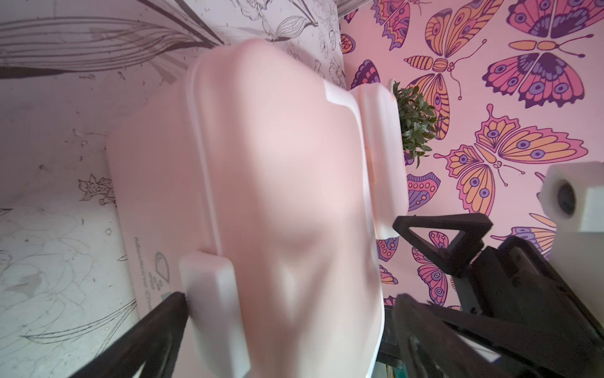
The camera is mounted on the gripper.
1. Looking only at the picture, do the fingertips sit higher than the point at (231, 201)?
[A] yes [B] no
B
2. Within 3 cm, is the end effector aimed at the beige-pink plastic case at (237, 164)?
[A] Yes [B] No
B
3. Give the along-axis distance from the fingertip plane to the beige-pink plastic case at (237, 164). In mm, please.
12 mm.
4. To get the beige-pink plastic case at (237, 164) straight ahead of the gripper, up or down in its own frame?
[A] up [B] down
A
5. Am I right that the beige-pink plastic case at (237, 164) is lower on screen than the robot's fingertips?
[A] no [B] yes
A
